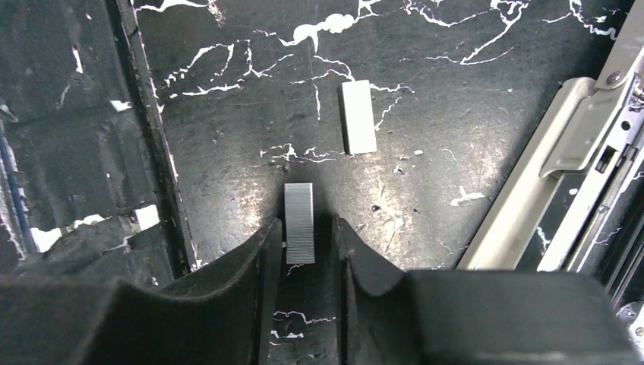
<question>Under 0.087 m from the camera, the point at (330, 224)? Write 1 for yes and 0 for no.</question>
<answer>0</answer>
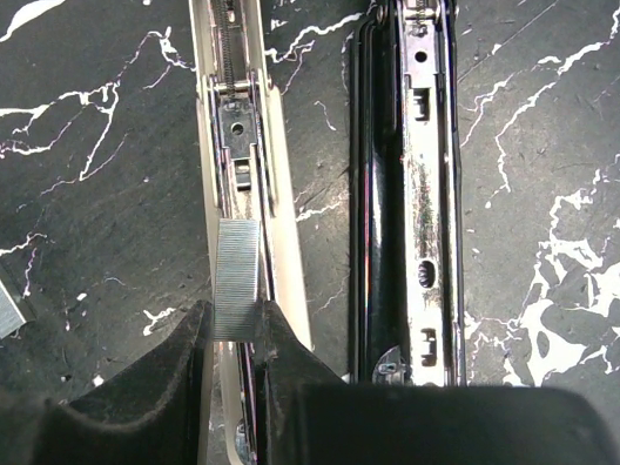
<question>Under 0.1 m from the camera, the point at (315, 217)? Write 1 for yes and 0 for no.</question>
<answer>0</answer>
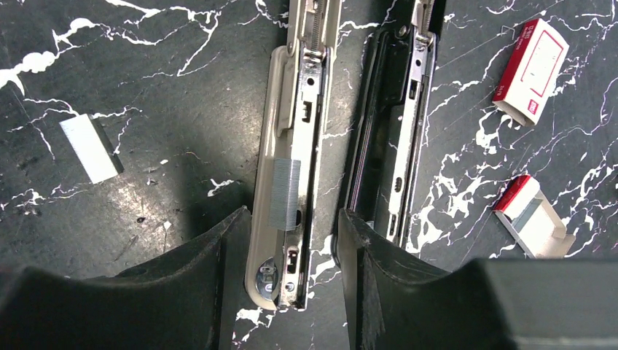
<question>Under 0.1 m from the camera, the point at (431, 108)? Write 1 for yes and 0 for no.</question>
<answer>0</answer>
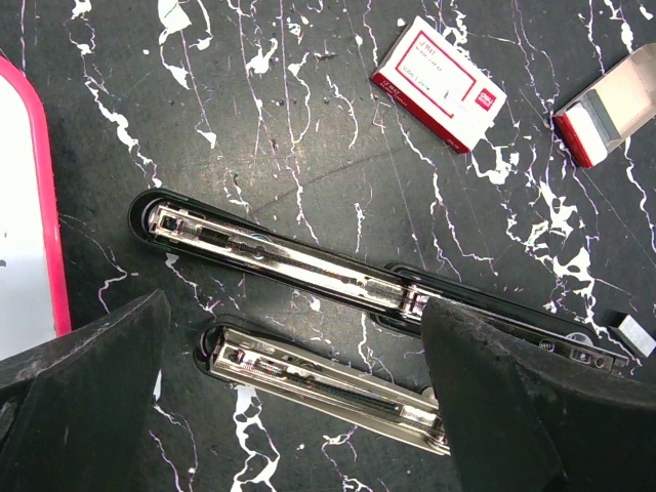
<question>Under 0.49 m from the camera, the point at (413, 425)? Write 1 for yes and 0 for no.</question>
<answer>1</answer>
